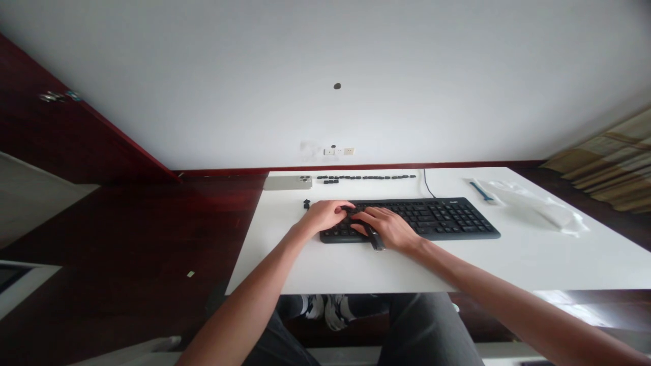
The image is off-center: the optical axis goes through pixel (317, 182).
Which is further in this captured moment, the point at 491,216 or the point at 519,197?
the point at 519,197

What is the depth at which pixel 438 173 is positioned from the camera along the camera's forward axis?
0.57 meters

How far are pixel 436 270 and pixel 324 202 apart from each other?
0.27 m

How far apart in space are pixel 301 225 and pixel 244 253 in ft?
0.55

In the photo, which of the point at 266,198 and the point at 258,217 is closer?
the point at 258,217

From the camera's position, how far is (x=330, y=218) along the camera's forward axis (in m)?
0.34

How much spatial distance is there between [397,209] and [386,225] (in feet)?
0.39

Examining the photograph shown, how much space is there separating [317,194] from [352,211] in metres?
0.13

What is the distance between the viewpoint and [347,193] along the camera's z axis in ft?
1.63

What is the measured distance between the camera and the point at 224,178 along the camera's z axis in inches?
68.68

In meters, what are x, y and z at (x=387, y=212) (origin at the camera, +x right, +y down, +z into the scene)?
(0.161, 0.093, 0.362)

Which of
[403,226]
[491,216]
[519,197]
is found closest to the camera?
[403,226]

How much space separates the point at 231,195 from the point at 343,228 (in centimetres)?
149.3

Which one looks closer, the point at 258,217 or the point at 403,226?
the point at 403,226

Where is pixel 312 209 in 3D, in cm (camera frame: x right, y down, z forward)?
(-1.1, 8.3, 36.4)

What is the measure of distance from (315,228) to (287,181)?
0.908 feet

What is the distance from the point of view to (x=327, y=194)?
496 mm

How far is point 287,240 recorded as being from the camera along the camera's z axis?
0.31m

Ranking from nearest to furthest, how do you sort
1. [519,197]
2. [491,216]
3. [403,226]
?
[403,226], [491,216], [519,197]

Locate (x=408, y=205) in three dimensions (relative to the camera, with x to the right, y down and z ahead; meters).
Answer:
(0.256, 0.086, 0.438)

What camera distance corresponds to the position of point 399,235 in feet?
1.07

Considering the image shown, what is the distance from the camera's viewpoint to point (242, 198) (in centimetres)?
156.2

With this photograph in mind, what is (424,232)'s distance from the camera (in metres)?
0.38
